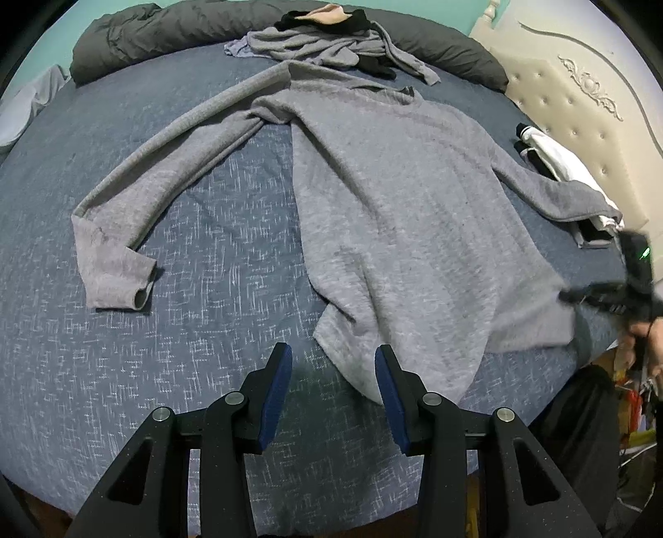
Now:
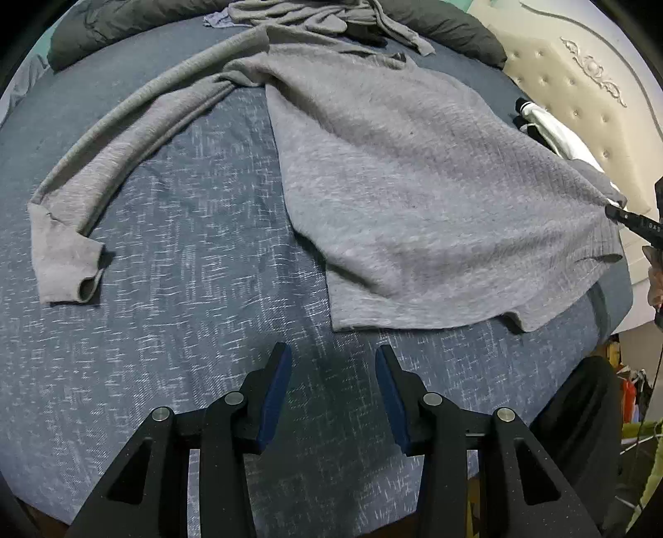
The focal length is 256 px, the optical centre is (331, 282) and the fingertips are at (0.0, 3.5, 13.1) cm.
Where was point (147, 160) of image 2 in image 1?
[190, 188]
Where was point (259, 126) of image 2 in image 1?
[288, 163]
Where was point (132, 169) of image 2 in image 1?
[176, 195]
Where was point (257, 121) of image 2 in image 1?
[287, 158]
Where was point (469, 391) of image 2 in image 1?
[468, 391]
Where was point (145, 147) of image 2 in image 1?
[189, 176]
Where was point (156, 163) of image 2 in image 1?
[198, 191]
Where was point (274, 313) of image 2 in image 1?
[309, 324]
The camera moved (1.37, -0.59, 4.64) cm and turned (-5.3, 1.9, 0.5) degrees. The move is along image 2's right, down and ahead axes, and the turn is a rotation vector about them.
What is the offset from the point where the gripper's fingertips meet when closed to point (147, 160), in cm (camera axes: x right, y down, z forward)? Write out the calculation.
Same point in image 1: (190, 188)
Lens distortion: too large to triangulate
Depth by eye ~ 19.1 cm
Right of the camera ~ -19.0 cm
Down from the camera ~ -12.6 cm
From the fingertips = (right, down, depth) - fingertips = (-19.0, -12.6, 19.1) - (0.0, 3.5, 13.1) = (-19.0, -16.1, 6.0) cm
Between the fingers? no
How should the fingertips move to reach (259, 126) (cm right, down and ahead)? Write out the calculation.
Same point in image 1: (288, 163)
Lens distortion: too large to triangulate
Depth by eye ~ 23.9 cm
Right of the camera ~ -8.1 cm
Down from the camera ~ -17.4 cm
From the fingertips = (right, down, depth) - fingertips = (-8.1, -17.4, 23.9) - (0.0, 3.5, 13.1) = (-8.1, -20.9, 10.8) cm
Between the fingers? no
